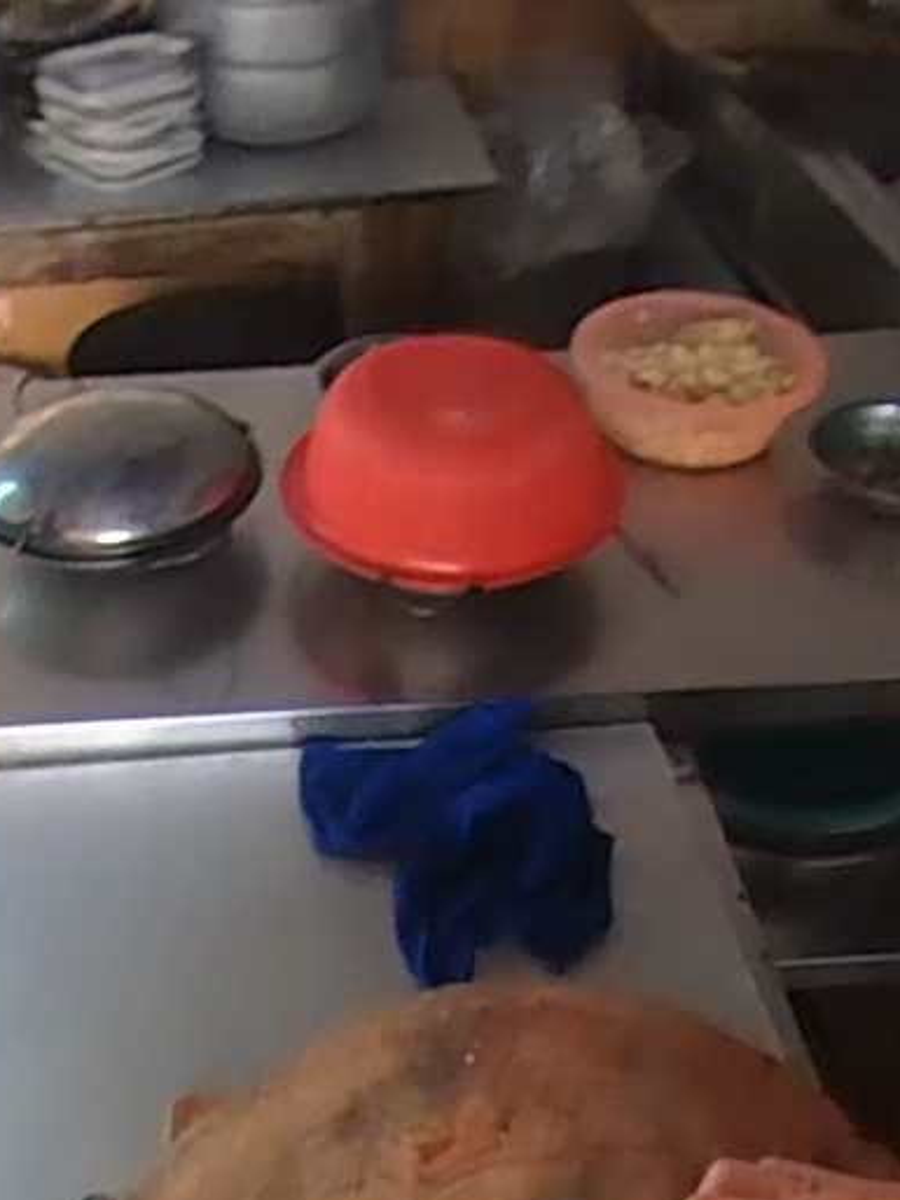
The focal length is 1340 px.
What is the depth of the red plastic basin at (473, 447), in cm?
101.5
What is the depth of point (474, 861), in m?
0.85
